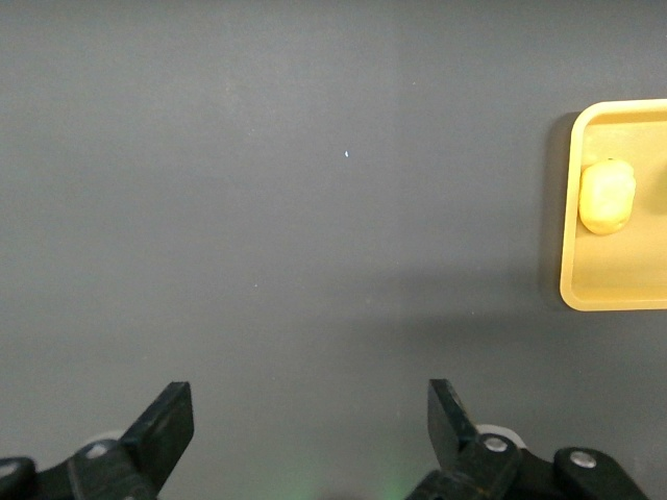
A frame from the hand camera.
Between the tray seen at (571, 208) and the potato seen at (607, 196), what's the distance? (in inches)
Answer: Roughly 1.6 in in a straight line.
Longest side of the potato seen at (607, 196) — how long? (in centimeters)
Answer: 9.3 cm end to end.
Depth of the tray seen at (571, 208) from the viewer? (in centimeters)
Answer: It's roughly 51.3 cm from the lens.
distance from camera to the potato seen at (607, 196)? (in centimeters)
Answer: The potato seen at (607, 196) sits about 48.2 cm away.
